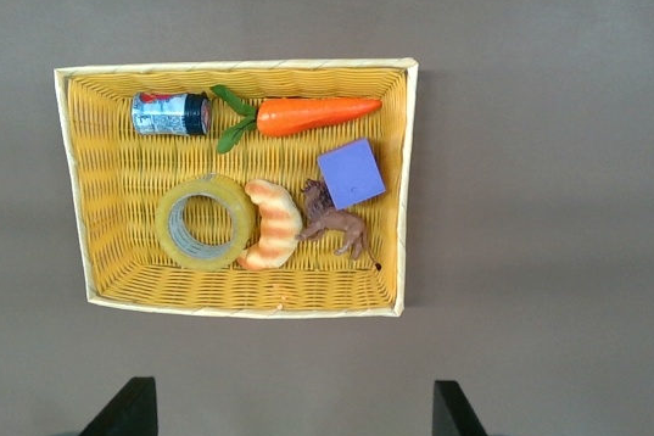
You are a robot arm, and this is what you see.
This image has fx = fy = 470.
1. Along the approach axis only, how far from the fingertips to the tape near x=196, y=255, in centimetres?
41.2 cm.
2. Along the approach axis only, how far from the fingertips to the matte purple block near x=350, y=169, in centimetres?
36.7 cm.
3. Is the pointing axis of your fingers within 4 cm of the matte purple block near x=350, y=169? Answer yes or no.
No.
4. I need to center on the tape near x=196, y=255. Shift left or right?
Left.
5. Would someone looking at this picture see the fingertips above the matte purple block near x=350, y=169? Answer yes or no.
No.
